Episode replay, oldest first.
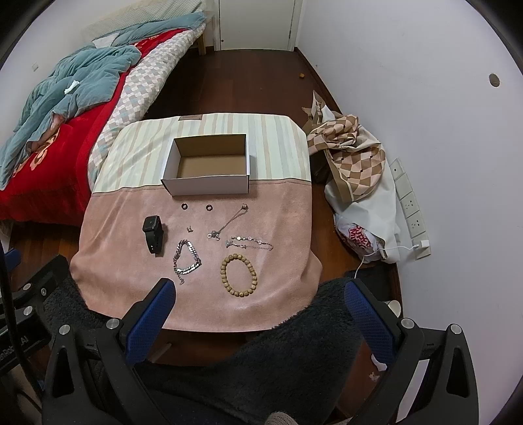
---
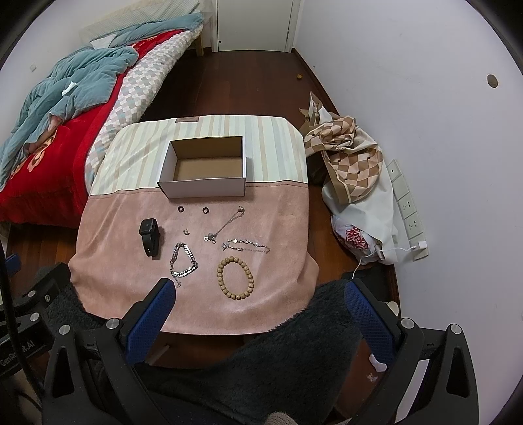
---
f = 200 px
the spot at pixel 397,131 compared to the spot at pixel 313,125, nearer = spot at pixel 397,131
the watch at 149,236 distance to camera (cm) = 35.1
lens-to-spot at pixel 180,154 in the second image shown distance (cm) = 46.1
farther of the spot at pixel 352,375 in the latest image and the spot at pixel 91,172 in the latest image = spot at pixel 352,375 in the latest image
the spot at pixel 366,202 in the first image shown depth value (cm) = 78.0
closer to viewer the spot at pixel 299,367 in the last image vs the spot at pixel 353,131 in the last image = spot at pixel 299,367 in the last image
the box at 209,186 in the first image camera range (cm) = 41.2
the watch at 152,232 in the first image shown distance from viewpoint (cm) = 35.4
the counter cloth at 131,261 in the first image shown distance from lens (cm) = 36.6
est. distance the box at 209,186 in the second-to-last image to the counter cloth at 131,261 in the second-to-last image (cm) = 24.0
